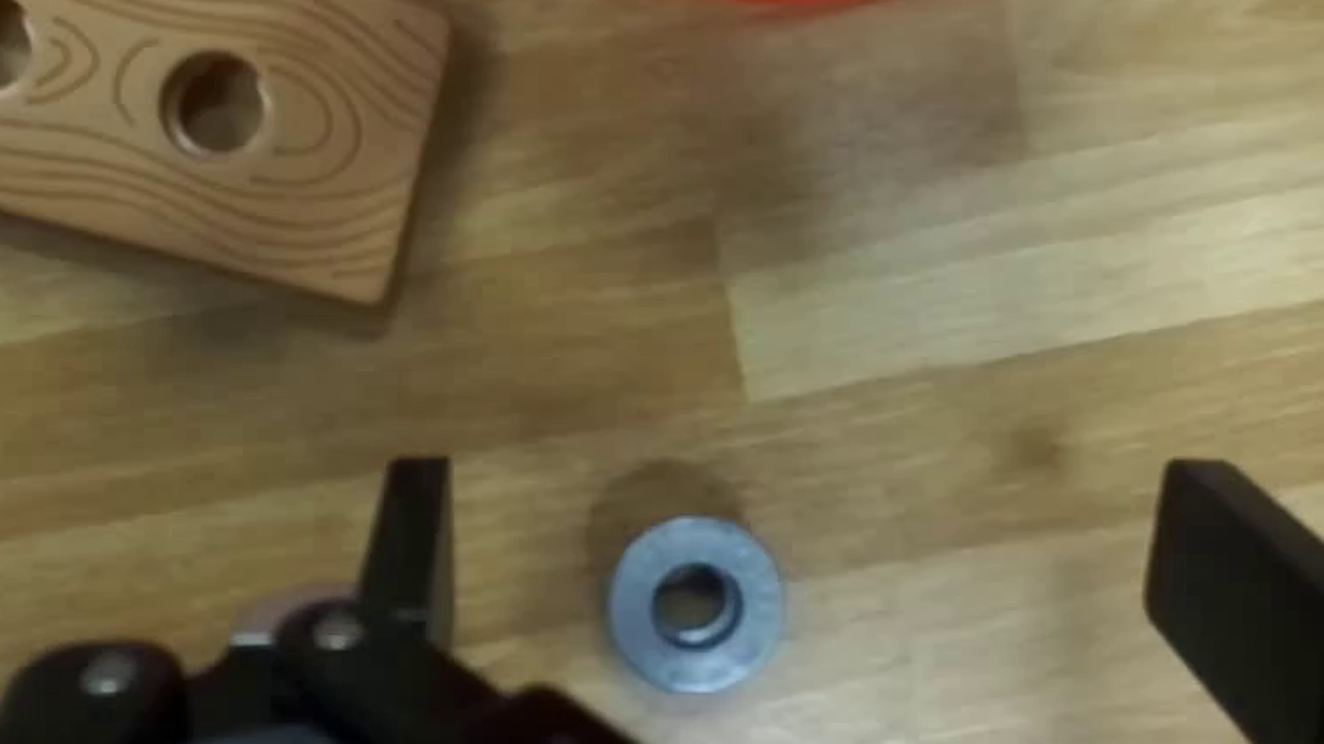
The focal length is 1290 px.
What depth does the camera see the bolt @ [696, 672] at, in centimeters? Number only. 17.0
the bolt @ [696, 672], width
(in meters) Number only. 0.023
